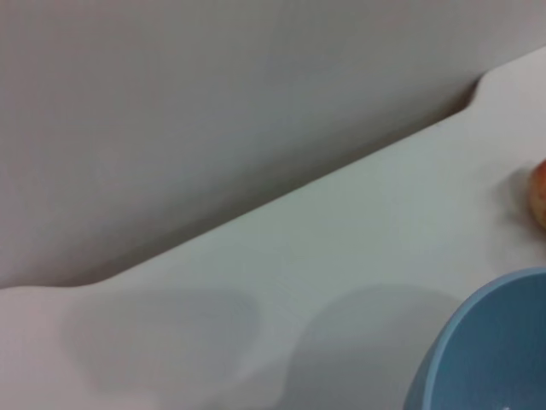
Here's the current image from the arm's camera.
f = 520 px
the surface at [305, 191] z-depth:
14.1 in
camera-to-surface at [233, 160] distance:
13.0 in
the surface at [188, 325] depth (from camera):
11.6 in
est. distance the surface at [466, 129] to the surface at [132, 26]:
11.2 in
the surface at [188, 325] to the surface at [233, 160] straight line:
4.2 in
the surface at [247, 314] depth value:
11.9 in
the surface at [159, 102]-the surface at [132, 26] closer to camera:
the surface at [132, 26]
